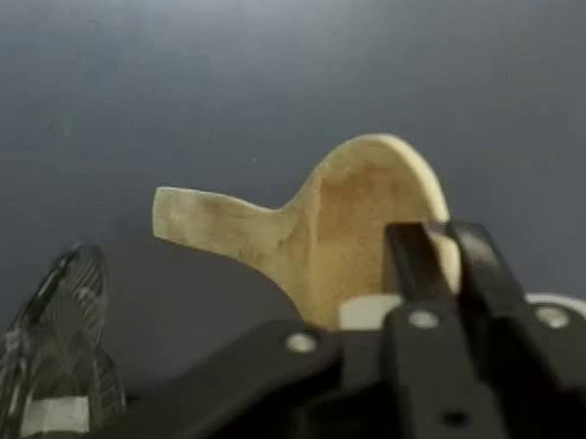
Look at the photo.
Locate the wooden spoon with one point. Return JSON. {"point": [355, 232]}
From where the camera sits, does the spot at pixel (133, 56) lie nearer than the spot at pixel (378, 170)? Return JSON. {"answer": false}
